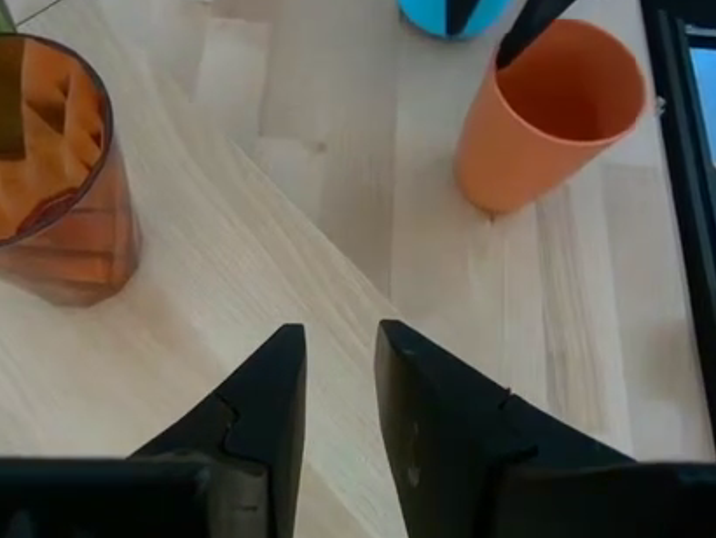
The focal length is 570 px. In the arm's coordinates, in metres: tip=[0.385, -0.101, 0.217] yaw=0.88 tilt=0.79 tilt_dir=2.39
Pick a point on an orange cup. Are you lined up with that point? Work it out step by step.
Orange cup: at (557, 107)
Where the gripper would land, going straight down: (274, 460)
Gap right in the image ≈ 0.163 m
Gap up in the image ≈ 0.188 m
Image right, in the arm's axes = (cos(yaw), sin(yaw)) = (cos(0.88), sin(0.88)) = (0.637, 0.771)
Image up, in the arm's axes = (-sin(yaw), cos(yaw)) = (-0.771, 0.637)
Move = gap right · image right + gap up · image up = 0.163 · (0.637, 0.771) + 0.188 · (-0.771, 0.637) = (-0.041, 0.245) m
Target = tip + move = (0.385, -0.101) + (-0.041, 0.245) = (0.344, 0.144) m
Distance to move = √((-0.041)² + 0.245²) = 0.248 m
Lined up (within 0.02 m)? 0.248 ≥ 0.02, so no
